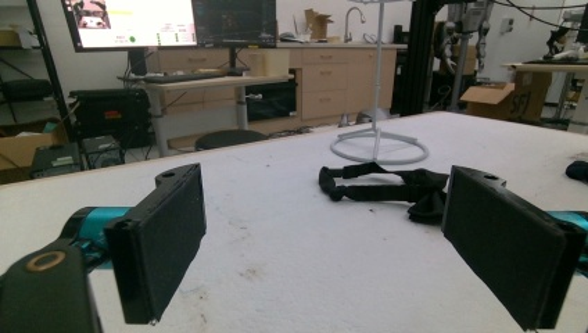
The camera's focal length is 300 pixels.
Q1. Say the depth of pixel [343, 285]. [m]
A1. Pixel [343, 285] sits about 0.186m away.

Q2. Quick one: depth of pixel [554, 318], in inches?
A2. Looks like 2.4in.

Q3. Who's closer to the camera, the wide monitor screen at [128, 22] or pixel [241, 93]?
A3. The wide monitor screen at [128, 22] is in front.

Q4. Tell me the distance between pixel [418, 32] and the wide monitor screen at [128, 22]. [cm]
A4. 134.9cm or so.

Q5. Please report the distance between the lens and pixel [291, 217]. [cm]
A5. The depth is 26.3cm.

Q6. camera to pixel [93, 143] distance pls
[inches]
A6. The camera is 60.9in from pixel [93, 143].

